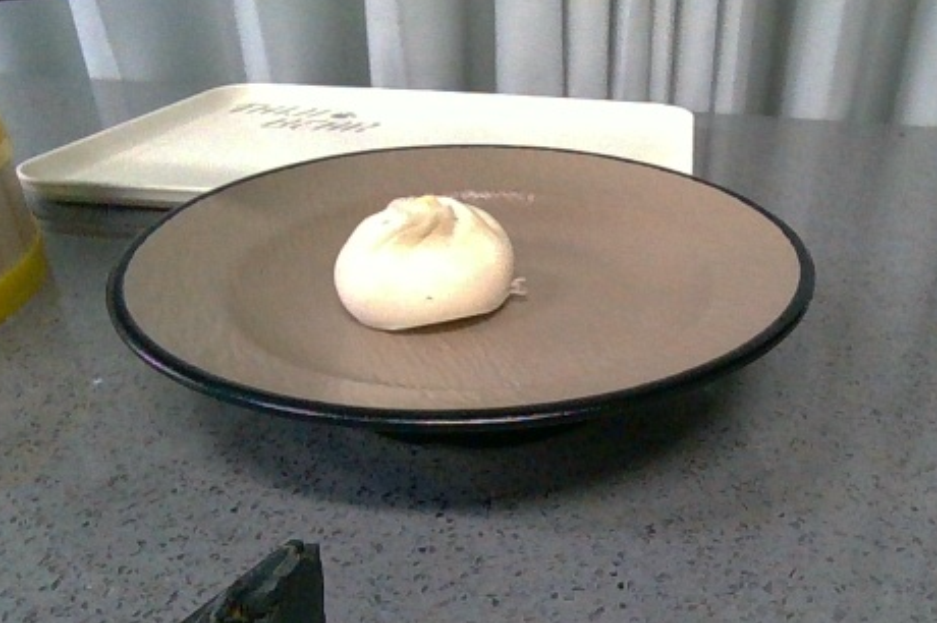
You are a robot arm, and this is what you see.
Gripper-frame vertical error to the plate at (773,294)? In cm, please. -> down: 2.9
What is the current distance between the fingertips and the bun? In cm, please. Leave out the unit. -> 17.1
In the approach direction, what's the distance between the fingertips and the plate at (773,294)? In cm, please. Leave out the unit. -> 15.1
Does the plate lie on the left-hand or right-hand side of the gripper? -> right
